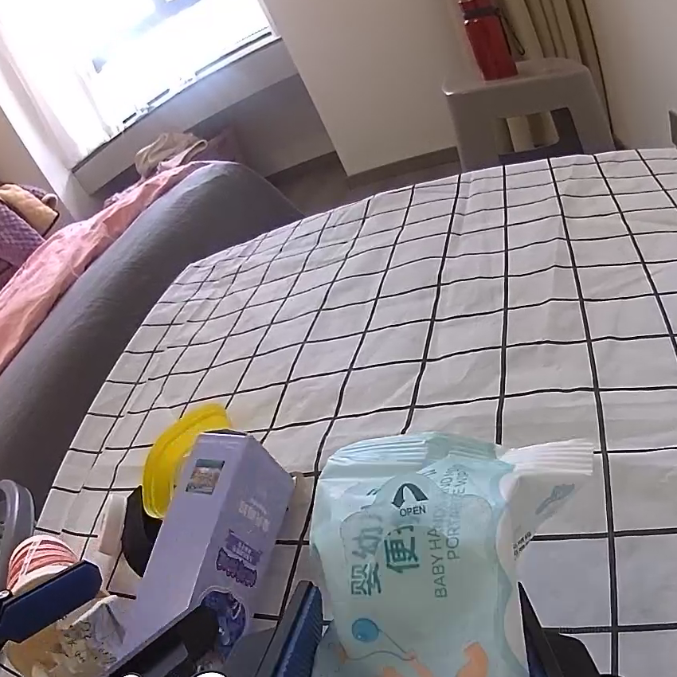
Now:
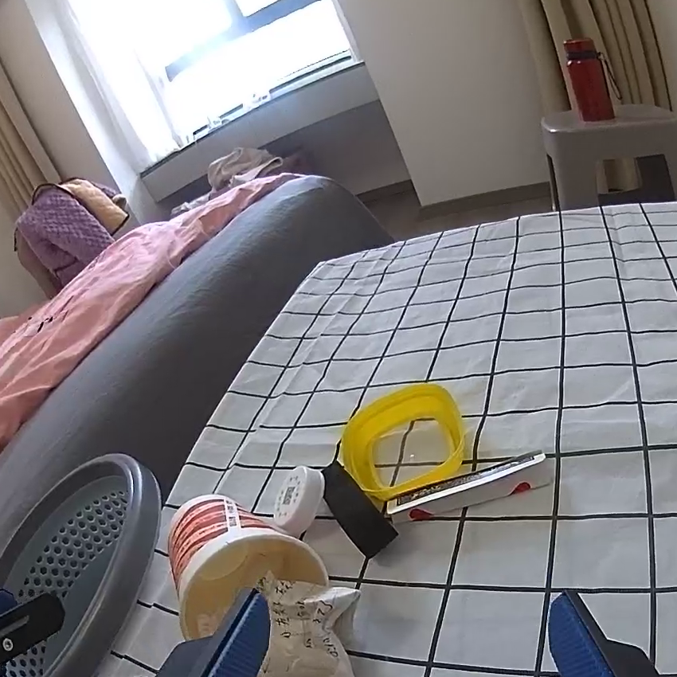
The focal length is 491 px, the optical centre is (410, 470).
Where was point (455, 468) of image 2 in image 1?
hidden
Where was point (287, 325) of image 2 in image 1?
[143, 339]
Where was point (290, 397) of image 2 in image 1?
[132, 415]
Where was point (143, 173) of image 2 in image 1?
[75, 168]
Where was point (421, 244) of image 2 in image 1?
[279, 236]
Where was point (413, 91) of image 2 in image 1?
[332, 63]
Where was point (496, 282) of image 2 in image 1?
[327, 274]
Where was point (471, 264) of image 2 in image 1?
[312, 254]
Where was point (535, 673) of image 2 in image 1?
out of view
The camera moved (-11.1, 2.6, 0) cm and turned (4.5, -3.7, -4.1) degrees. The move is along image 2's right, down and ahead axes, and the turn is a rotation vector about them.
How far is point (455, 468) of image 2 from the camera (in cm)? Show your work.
In image 1: hidden, so can't triangulate
Depth: about 26.6 cm
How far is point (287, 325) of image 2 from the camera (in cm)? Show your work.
In image 1: (143, 339)
Lens distortion: too large to triangulate
Depth: about 45.4 cm
